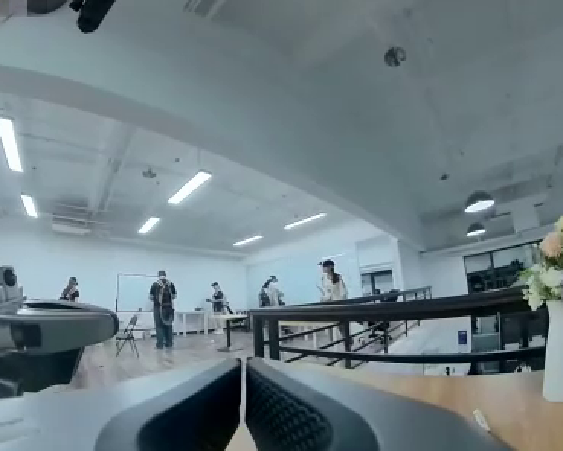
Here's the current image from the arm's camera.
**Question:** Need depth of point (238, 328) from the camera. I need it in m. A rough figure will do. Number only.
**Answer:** 5.5

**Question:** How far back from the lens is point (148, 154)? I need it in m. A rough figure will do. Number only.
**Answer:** 3.5

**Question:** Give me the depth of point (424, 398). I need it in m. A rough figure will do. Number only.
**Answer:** 0.5

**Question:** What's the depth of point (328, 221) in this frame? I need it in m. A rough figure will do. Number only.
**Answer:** 5.9

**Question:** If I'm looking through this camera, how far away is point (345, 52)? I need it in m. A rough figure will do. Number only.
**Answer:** 2.2

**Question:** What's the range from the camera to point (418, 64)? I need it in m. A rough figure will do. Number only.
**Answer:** 2.3

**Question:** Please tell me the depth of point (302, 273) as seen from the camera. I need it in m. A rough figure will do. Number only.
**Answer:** 5.6

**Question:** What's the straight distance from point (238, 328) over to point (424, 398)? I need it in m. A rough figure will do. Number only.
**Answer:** 5.6

